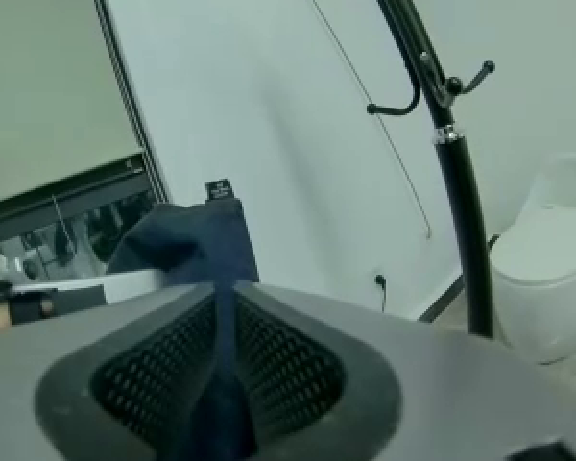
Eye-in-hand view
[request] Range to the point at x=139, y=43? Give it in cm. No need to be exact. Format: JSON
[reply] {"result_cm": 66}
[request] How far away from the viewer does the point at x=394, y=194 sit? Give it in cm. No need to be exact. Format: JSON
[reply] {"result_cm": 124}
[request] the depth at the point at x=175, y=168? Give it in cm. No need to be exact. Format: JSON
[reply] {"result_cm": 79}
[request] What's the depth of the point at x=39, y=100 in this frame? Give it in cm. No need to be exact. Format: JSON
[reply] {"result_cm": 69}
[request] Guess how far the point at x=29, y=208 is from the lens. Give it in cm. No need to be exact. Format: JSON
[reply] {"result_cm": 79}
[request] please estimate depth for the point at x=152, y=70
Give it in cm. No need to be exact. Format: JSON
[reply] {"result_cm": 70}
